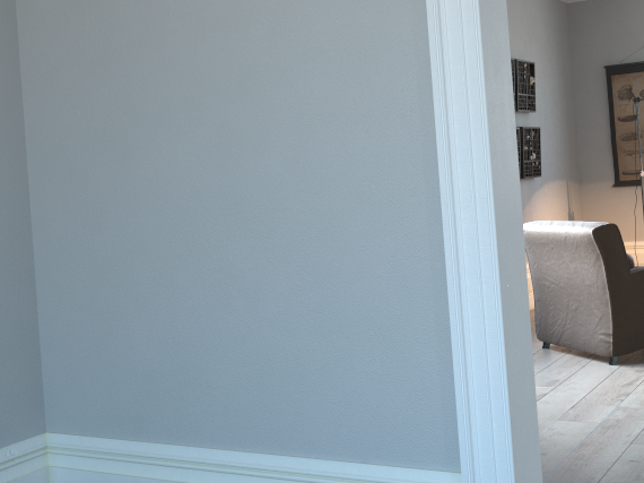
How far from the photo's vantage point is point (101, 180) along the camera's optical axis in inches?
128

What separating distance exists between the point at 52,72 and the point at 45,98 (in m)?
0.09

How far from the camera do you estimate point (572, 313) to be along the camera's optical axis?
6.04 m

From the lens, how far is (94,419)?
3.36 metres

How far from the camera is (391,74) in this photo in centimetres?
273

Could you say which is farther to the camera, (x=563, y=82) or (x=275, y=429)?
(x=563, y=82)

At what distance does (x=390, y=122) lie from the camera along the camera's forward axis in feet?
8.99

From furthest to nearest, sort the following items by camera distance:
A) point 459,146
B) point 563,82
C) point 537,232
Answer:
point 563,82 → point 537,232 → point 459,146

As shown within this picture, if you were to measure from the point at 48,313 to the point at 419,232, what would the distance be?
142 centimetres

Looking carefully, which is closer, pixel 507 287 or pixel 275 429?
pixel 507 287

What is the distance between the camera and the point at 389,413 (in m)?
2.82

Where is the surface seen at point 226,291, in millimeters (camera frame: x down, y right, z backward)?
(151, -291, -3052)

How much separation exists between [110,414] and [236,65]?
4.06 feet

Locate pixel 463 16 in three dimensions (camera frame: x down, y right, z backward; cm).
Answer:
(-58, 37, -260)

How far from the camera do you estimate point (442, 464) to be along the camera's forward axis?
276cm

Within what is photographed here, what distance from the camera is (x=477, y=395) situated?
8.77 feet

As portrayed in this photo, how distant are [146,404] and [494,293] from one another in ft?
4.08

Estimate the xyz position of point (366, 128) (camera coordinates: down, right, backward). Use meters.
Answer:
(-0.31, 0.12, -2.78)

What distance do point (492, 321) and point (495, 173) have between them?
0.38 metres

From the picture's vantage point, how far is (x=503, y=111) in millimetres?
2706

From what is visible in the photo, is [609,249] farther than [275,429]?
Yes

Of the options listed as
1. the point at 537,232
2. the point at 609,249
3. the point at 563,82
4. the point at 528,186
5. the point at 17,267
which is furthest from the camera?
the point at 563,82

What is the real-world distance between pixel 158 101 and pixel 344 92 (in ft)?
2.16
